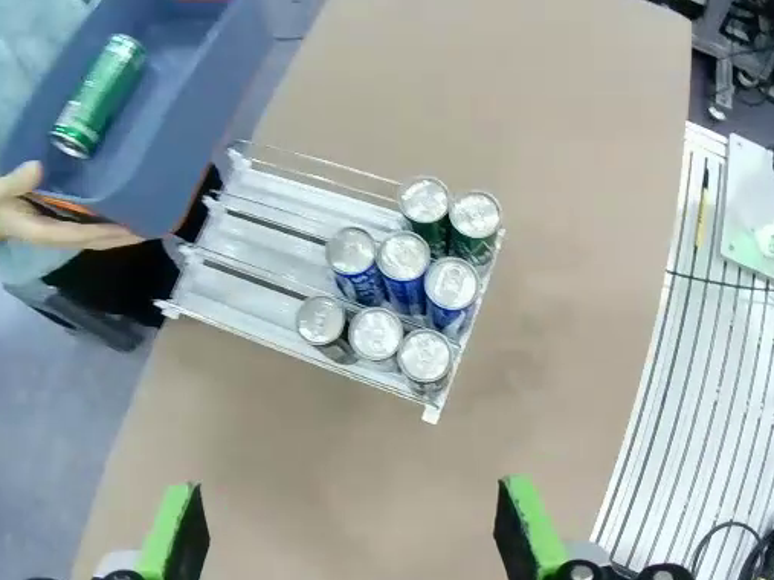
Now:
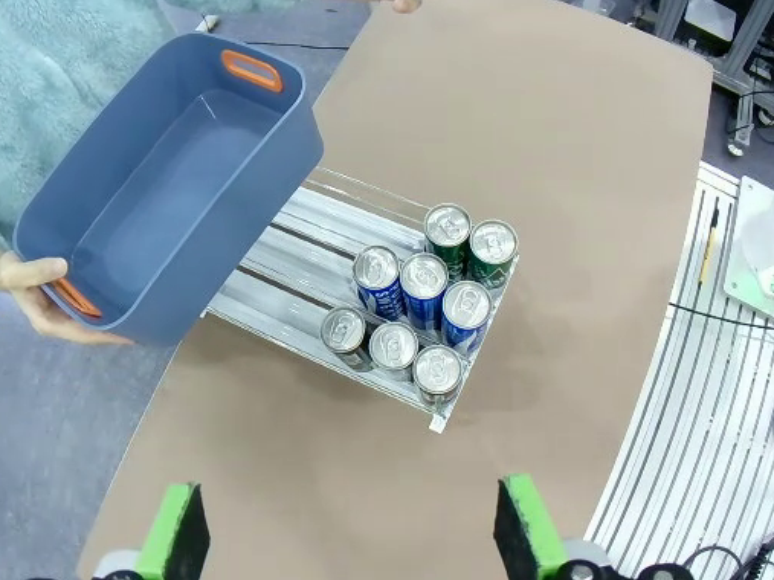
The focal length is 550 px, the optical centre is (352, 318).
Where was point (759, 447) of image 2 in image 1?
[770, 416]
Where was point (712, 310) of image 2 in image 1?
[710, 275]
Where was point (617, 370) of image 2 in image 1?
[617, 343]
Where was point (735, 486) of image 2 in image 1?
[747, 457]
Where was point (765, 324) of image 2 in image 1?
[766, 286]
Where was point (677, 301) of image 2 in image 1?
[673, 268]
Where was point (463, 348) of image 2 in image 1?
[451, 331]
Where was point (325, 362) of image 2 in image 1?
[306, 357]
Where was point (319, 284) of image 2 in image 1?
[292, 274]
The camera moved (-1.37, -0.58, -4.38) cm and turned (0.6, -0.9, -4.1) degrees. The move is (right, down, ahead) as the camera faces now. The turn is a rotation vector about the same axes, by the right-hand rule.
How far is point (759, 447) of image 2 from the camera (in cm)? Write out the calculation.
Same point in image 1: (770, 416)
Lens distortion: too large to triangulate
Estimated depth: about 70.2 cm
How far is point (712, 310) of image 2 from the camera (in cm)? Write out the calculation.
Same point in image 1: (710, 275)
Lens distortion: too large to triangulate
Estimated depth: about 77.1 cm
